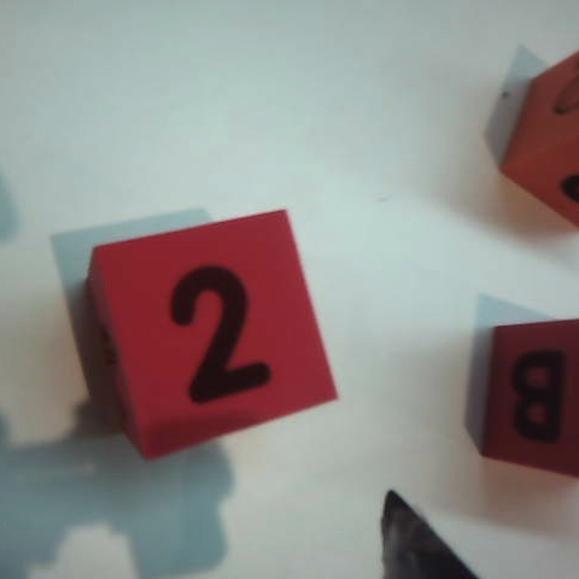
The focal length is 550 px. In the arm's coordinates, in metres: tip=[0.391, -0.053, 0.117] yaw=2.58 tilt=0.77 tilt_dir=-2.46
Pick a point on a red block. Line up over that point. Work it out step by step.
Red block: at (205, 310)
Spot straight below the gripper: (130, 464)
Offset right in the picture: about 0.009 m
Offset up in the picture: about 0.040 m
Picture right, in the arm's axes = (cos(yaw), sin(yaw)) = (cos(2.58), sin(2.58)) = (-0.846, 0.533)
Picture up, in the arm's axes = (-sin(yaw), cos(yaw)) = (-0.533, -0.846)
Move = offset right * picture right + offset up * picture up = 0.009 * (-0.846, 0.533) + 0.040 * (-0.533, -0.846) = (-0.029, -0.029) m
New position = tip + move = (0.391, -0.053) + (-0.029, -0.029) = (0.362, -0.082) m
Length of the move = sqrt((-0.029)^2 + (-0.029)^2) = 0.041 m
Lined up to begin with (within 0.02 m)? 0.041 >= 0.02, so no
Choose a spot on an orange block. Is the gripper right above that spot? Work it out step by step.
Orange block: at (559, 156)
Spot straight below the gripper: (130, 464)
Offset right in the picture: about 0.149 m
Offset up in the picture: about 0.113 m
Picture right, in the arm's axes = (cos(yaw), sin(yaw)) = (cos(2.58), sin(2.58)) = (-0.846, 0.533)
Picture up, in the arm's axes = (-sin(yaw), cos(yaw)) = (-0.533, -0.846)
Move = offset right * picture right + offset up * picture up = 0.149 * (-0.846, 0.533) + 0.113 * (-0.533, -0.846) = (-0.186, -0.016) m
New position = tip + move = (0.391, -0.053) + (-0.186, -0.016) = (0.205, -0.069) m
Length of the move = sqrt((-0.186)^2 + (-0.016)^2) = 0.187 m
Lined up (within 0.02 m)? 0.187 >= 0.02, so no
